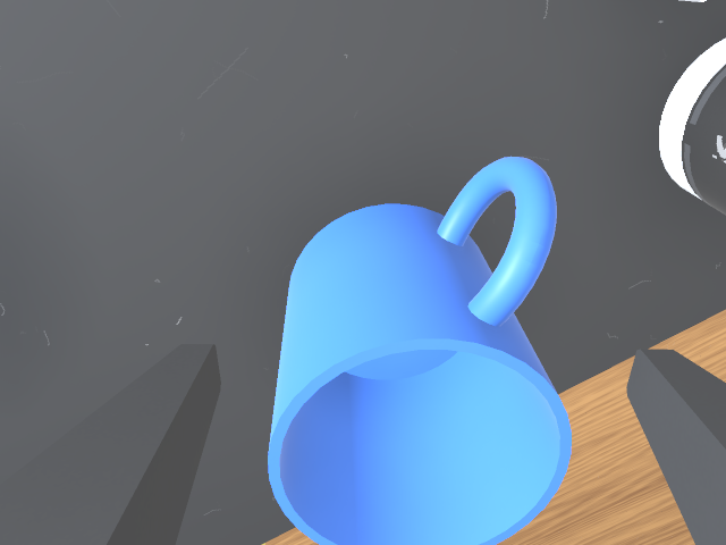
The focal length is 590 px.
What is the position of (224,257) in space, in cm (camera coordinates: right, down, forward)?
(-5.2, -0.6, 21.8)

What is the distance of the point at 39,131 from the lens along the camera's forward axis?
0.194 meters

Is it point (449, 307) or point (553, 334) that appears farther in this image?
point (553, 334)

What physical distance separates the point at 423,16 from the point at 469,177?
5.6cm

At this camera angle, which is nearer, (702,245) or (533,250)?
(533,250)

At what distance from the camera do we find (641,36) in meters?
0.190

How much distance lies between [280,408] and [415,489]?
7.0 cm

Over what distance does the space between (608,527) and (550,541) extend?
0.146 meters

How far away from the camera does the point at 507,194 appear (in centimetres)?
21.3

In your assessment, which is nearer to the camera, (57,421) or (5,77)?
(5,77)

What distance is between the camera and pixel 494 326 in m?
0.148

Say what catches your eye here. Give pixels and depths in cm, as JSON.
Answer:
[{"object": "mug", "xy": [419, 409], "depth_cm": 22.5}]

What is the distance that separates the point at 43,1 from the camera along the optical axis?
176 millimetres

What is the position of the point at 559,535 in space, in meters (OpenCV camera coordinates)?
(0.490, 0.654, 1.458)

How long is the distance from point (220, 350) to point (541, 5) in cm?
17.1

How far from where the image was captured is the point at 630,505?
1.422m

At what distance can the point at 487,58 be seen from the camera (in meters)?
0.191

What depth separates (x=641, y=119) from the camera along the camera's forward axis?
7.98 inches
